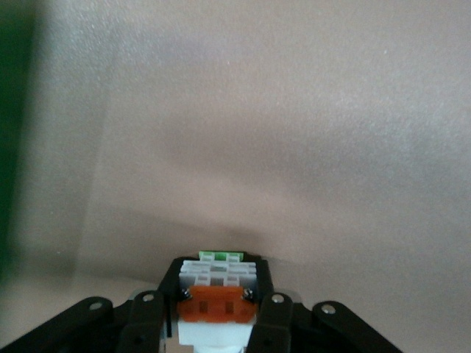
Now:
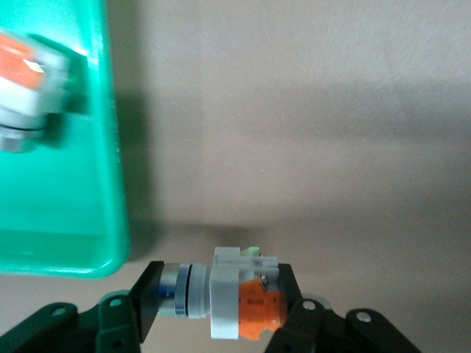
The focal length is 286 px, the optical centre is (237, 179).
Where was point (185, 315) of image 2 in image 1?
out of view
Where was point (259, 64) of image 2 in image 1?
[156, 204]
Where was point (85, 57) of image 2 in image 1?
out of view
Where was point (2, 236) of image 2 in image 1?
out of view
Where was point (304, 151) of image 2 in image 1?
hidden
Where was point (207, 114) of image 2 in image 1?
[86, 237]
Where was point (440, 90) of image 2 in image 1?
[336, 277]
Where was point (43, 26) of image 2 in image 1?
out of view
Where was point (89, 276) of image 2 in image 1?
out of view
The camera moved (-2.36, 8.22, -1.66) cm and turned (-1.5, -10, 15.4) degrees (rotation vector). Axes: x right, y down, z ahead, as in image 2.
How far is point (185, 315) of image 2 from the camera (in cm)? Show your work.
In image 1: out of view, so can't triangulate
Depth by eye ≈ 13.9 cm
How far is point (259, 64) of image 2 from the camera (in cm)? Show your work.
In image 1: (156, 204)
Lens distortion: small
With the camera's turn undone = (156, 204) rotated by (1.5, 10, -15.4) degrees = (216, 209)
Parallax in y = 209 − 64 = 145 px
Pixels from centre = 209 − 179 = 30 px
Depth = (focal length × move down − pixels from centre × move ahead) / parallax = (286 × 8.22 − 30 × (-1.66)) / 145 = (2350.92 − (-49.8)) / 145 = 2400.72 / 145 = 16.6 cm
